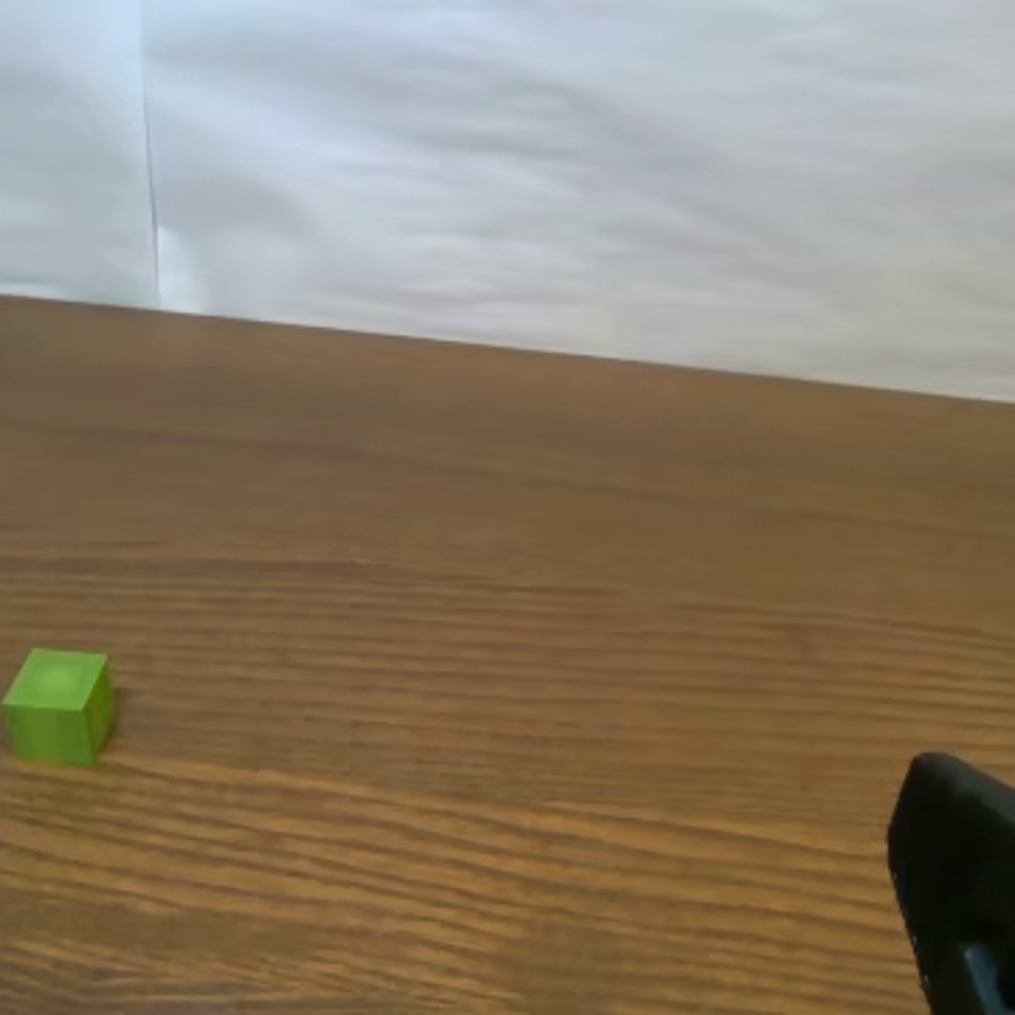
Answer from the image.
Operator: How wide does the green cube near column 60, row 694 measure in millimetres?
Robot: 34 mm
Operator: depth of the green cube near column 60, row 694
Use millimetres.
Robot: 303 mm
